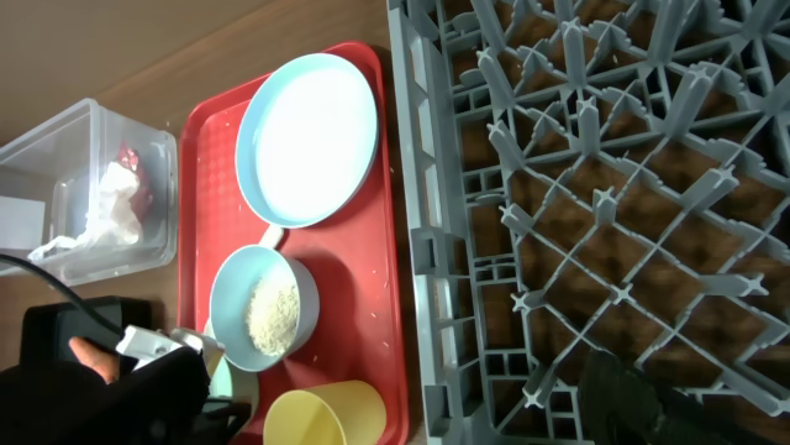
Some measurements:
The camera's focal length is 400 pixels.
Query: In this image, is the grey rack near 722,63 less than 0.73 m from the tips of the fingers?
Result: yes
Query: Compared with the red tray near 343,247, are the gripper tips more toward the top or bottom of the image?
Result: The gripper tips are nearer the bottom of the image than the red tray near 343,247.
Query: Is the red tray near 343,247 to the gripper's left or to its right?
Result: Going by the photo, left.
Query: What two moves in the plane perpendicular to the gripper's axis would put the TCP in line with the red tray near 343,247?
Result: Aligning the claw with the red tray near 343,247 in the gripper's own frame takes 4.9 cm left and 11.7 cm down.
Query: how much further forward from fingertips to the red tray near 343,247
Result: The red tray near 343,247: 27.8 cm.
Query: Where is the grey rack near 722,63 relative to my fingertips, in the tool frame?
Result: Move 21.8 cm right, 5.7 cm up and 21.2 cm forward.
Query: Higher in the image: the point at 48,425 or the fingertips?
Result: In the image, the fingertips appear higher than the point at 48,425.
